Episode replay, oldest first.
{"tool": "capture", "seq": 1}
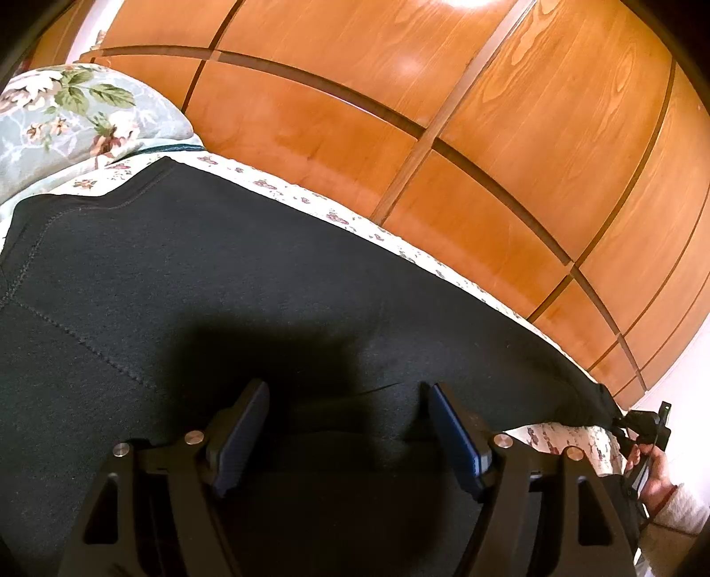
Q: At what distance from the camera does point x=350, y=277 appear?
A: About 196 mm.
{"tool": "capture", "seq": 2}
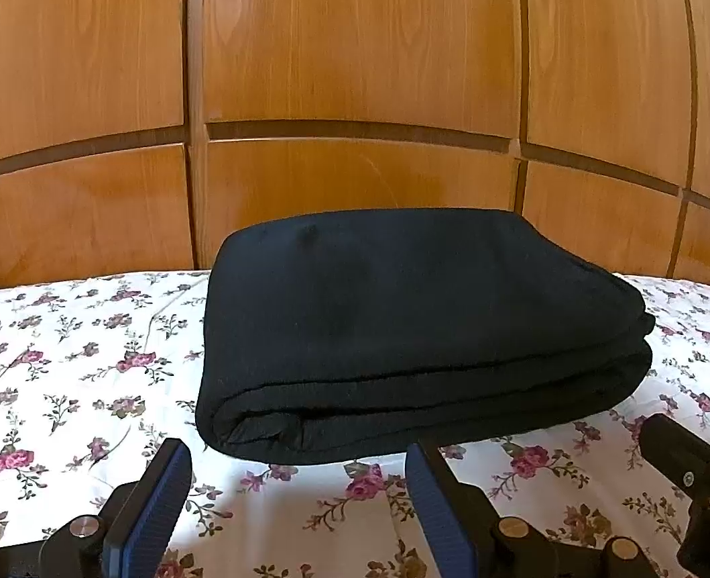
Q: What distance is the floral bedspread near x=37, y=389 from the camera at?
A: About 209 mm.
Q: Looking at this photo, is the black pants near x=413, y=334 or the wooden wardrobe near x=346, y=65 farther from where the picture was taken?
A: The wooden wardrobe.
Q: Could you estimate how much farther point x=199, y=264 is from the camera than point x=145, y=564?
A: About 406 mm.
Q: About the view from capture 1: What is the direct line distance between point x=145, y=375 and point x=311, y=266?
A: About 128 mm.
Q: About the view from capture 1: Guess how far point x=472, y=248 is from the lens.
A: About 418 mm.
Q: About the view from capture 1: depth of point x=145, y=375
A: About 94 mm.
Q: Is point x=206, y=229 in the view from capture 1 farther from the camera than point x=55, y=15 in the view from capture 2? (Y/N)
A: N.
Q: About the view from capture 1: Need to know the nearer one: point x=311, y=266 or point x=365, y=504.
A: Point x=365, y=504.
